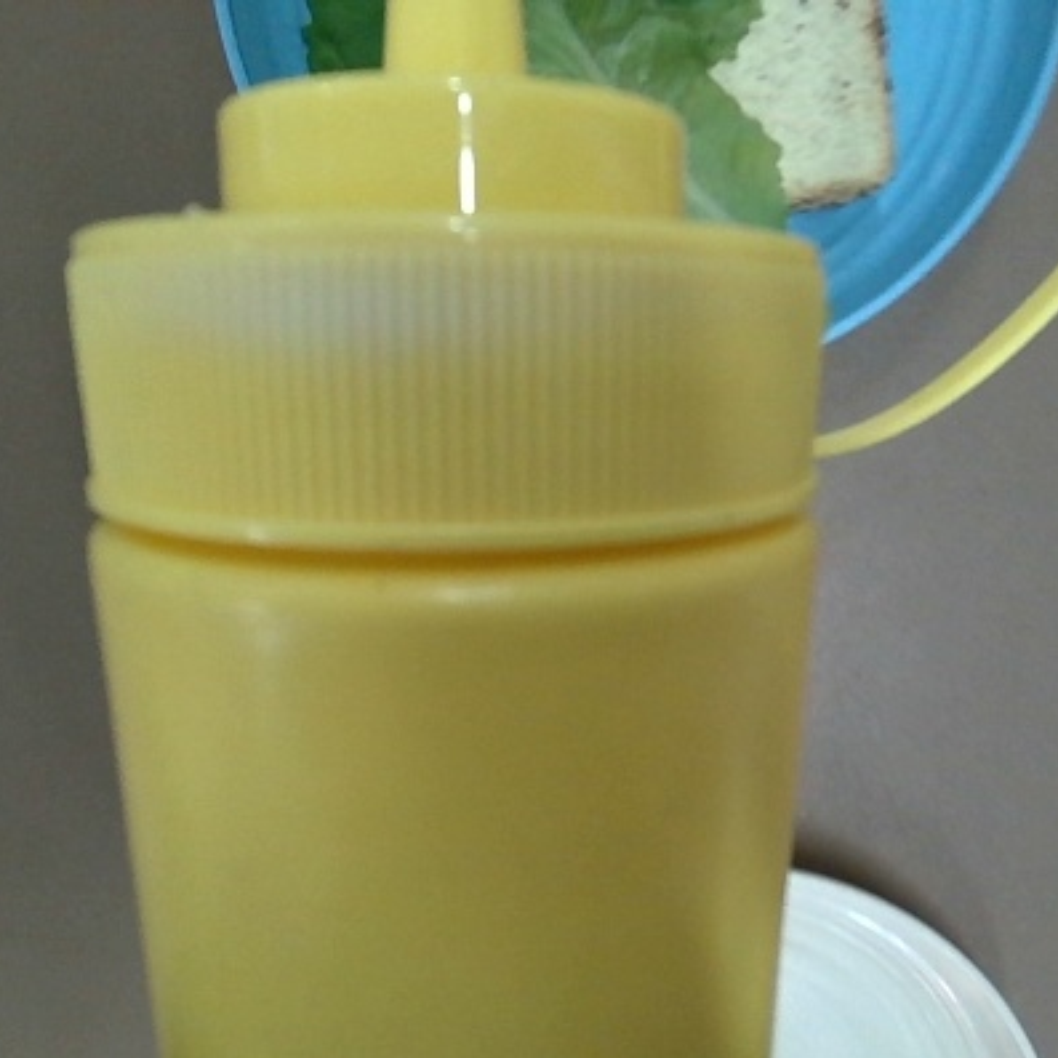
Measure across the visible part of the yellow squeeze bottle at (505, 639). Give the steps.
Real size ≈ 5.9 cm
Endpoints: (102, 639), (806, 639)
Size in pixels = 806 - 102 = 704 px
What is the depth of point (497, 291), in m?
0.063
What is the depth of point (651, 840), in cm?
7.8
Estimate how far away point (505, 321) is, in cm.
6.3
